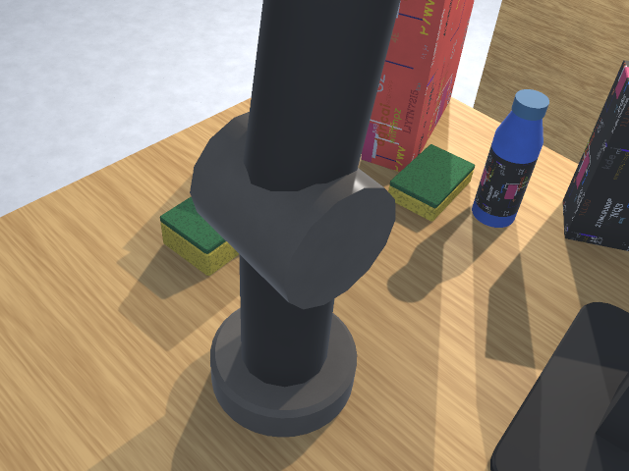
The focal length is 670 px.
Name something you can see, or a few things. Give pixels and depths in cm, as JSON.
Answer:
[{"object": "sponge", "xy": [430, 182], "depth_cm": 68.3}, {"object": "bottle", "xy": [511, 160], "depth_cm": 61.9}]

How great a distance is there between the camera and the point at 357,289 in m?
0.606

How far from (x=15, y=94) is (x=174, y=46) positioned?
60.7 cm

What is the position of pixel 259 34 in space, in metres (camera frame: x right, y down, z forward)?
(-0.027, -0.099, 0.332)

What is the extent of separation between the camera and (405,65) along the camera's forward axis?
644mm

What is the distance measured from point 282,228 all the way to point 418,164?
1.224ft

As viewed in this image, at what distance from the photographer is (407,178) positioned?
0.685 meters

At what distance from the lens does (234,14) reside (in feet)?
9.062

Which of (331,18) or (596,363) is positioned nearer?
(331,18)

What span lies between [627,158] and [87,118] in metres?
1.919

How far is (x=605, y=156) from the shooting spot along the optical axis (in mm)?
597

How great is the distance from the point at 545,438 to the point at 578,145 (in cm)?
112.8

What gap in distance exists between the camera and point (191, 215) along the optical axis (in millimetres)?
610

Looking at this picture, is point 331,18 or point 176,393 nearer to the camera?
point 331,18

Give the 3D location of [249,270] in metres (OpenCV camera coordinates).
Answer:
(-0.041, 0.022, 0.417)

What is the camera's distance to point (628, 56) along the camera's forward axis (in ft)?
4.325

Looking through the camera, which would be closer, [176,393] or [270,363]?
[270,363]

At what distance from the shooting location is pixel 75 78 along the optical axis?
2.354 meters
